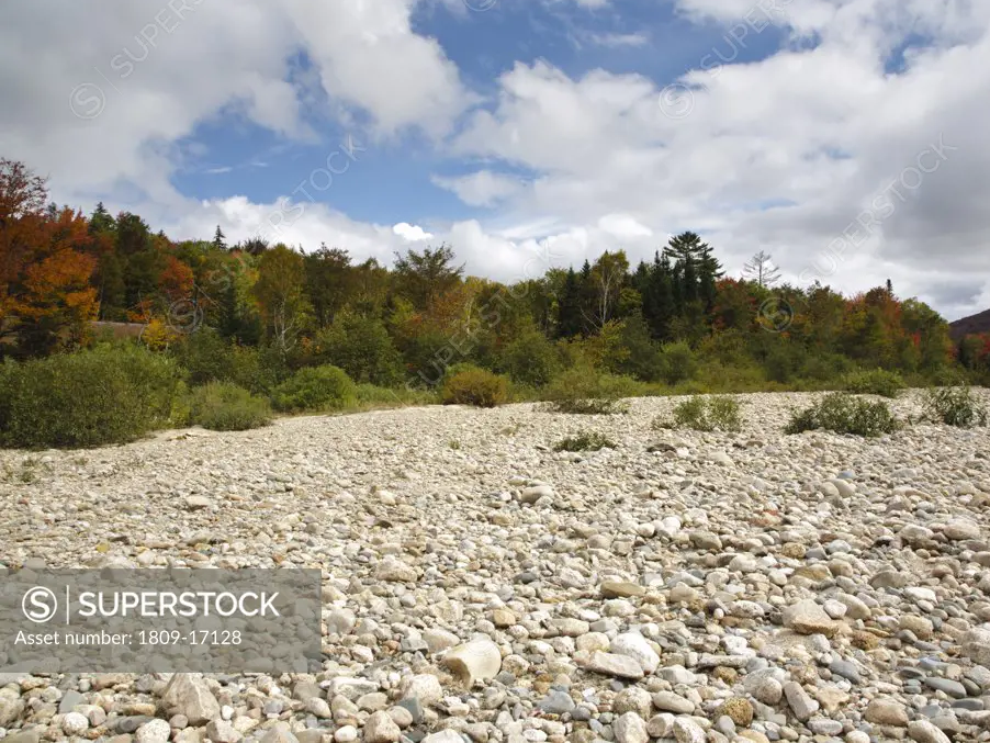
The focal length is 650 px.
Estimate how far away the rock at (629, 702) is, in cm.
247.3
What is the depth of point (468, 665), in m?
2.740
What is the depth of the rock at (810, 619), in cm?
305.9
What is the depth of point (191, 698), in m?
2.365
